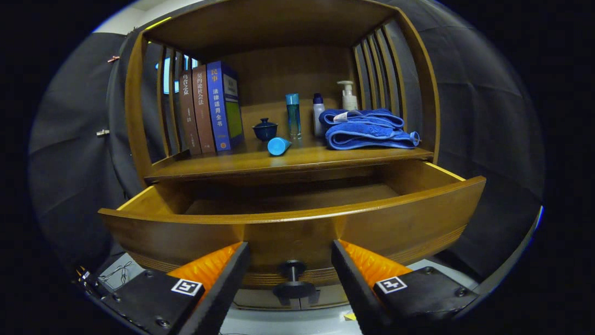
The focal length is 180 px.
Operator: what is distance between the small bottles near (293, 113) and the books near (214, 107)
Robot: roughly 21.8 centimeters
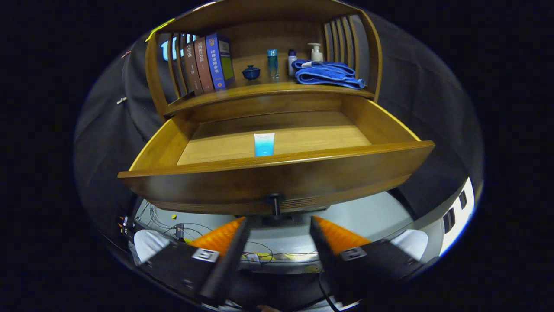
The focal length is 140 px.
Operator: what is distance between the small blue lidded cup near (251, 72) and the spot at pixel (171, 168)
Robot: roughly 44.8 centimeters
